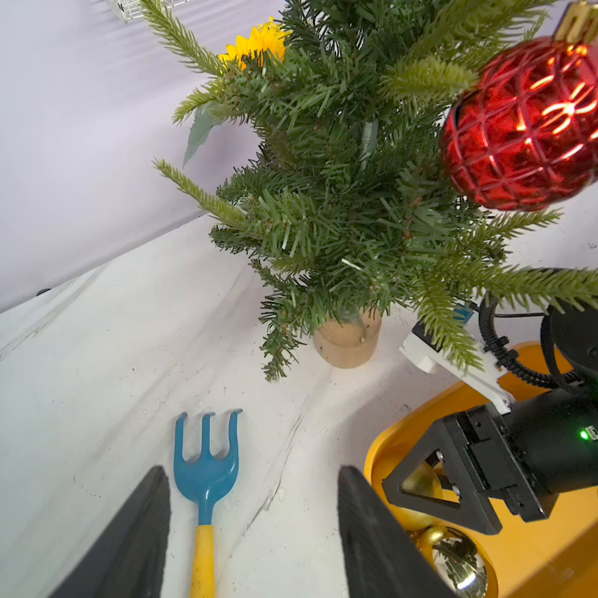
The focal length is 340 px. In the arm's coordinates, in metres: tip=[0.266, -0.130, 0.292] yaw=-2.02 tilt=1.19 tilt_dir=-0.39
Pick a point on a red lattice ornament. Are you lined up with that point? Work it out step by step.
Red lattice ornament: pixel (539, 131)
Where the gripper would land if lowered straight down: (307, 569)
Error right in the picture: about 0.109 m
Error up in the picture: about 0.096 m
Picture right, in the arm's axes = (cos(yaw), sin(yaw)) = (cos(-2.02), sin(-2.02)) = (-0.434, -0.901)
Picture up, in the arm's axes = (-sin(yaw), cos(yaw)) = (0.901, -0.434)
Move = error right * picture right + error up * picture up = 0.109 * (-0.434, -0.901) + 0.096 * (0.901, -0.434) = (0.039, -0.140) m
Target = tip + move = (0.266, -0.130) + (0.039, -0.140) = (0.305, -0.270) m
Length of the move = sqrt(0.039^2 + (-0.140)^2) = 0.145 m
Lined up (within 0.02 m)? 0.145 >= 0.02, so no
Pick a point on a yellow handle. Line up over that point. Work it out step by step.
Yellow handle: pixel (204, 569)
Where the gripper would land if lowered straight down: (307, 569)
Error right in the picture: about -0.090 m
Error up in the picture: about 0.000 m
Picture right, in the arm's axes = (cos(yaw), sin(yaw)) = (cos(-2.02), sin(-2.02)) = (-0.434, -0.901)
Picture up, in the arm's axes = (-sin(yaw), cos(yaw)) = (0.901, -0.434)
Move = error right * picture right + error up * picture up = -0.090 * (-0.434, -0.901) + 0.000 * (0.901, -0.434) = (0.039, 0.081) m
Target = tip + move = (0.266, -0.130) + (0.039, 0.081) = (0.305, -0.049) m
Length of the move = sqrt(0.039^2 + 0.081^2) = 0.090 m
Lined up before moving (within 0.02 m)? 0.090 >= 0.02, so no
